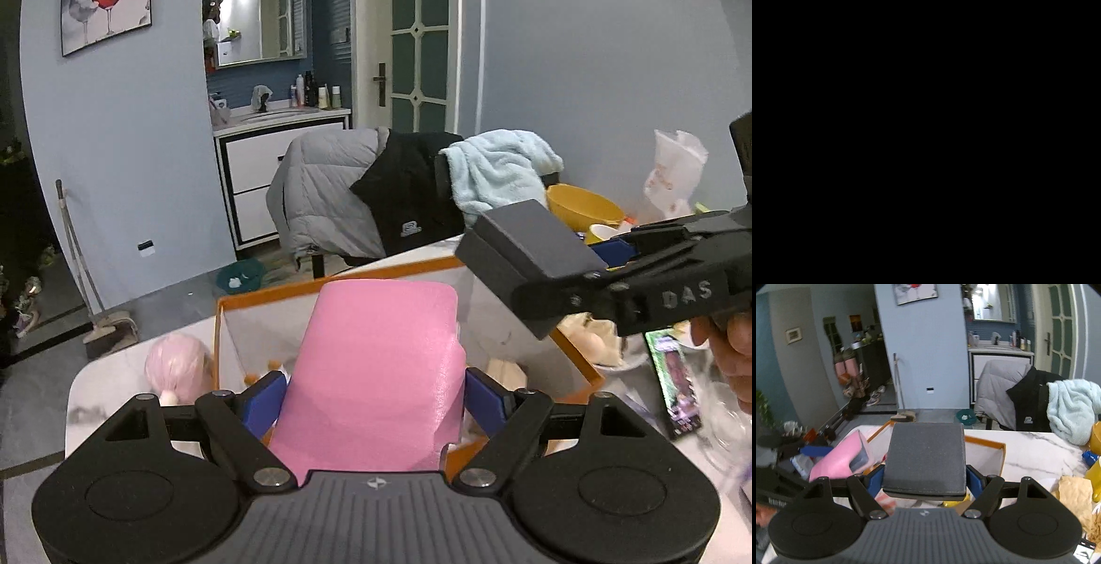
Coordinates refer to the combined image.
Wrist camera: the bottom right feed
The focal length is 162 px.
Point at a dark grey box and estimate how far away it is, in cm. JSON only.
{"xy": [926, 458], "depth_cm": 12.6}
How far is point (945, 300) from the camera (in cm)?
123.5
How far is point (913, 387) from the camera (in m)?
1.927
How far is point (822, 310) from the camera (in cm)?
166.4
